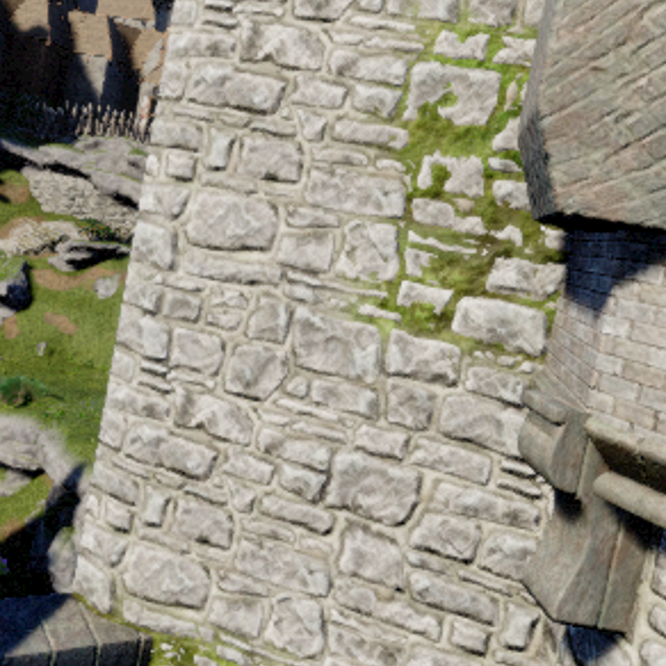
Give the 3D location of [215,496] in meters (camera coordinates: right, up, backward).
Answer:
(-1.20, -1.57, -7.27)

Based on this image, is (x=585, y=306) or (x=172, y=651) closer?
(x=585, y=306)

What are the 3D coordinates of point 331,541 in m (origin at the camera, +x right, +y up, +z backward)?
(-0.06, -1.92, -7.14)

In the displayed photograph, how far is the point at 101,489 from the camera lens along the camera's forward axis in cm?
758

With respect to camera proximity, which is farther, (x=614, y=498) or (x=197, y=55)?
(x=197, y=55)

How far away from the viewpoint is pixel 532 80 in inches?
201

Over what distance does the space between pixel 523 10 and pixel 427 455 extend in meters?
4.00

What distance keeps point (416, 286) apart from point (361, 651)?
3.45m

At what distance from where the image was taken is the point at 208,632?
744 cm

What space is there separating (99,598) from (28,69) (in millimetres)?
45254

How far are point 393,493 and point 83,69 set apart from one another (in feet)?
157

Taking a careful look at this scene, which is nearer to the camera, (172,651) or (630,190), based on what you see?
(630,190)

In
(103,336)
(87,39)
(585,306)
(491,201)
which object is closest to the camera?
(585,306)

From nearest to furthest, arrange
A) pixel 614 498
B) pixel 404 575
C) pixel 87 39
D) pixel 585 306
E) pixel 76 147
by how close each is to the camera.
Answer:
pixel 614 498 → pixel 585 306 → pixel 404 575 → pixel 76 147 → pixel 87 39

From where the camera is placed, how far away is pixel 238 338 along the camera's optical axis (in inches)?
278

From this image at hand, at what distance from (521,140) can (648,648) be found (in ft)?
11.5

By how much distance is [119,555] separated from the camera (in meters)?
7.51

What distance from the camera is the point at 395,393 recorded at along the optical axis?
22.6 feet

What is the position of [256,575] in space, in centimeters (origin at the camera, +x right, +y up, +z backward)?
(-79, -232, -730)

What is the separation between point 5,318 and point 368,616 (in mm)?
27577

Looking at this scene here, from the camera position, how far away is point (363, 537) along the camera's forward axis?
23.3ft

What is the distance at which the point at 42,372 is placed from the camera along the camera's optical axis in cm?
2772

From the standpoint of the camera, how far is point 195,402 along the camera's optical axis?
23.6 feet
